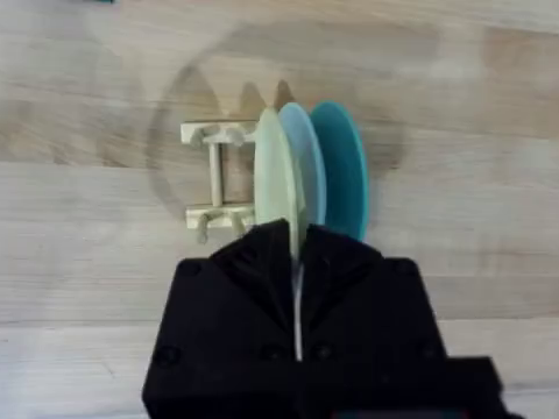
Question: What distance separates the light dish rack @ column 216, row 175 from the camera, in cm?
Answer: 33.8 centimeters.

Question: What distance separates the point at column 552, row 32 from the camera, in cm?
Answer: 36.1 centimeters.

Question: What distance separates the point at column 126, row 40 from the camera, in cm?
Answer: 31.4 centimeters.

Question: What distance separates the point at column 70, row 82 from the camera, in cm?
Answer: 31.5 centimeters.

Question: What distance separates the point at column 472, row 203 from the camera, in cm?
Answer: 38.8 centimeters.

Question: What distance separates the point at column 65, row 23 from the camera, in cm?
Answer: 30.6 centimeters.

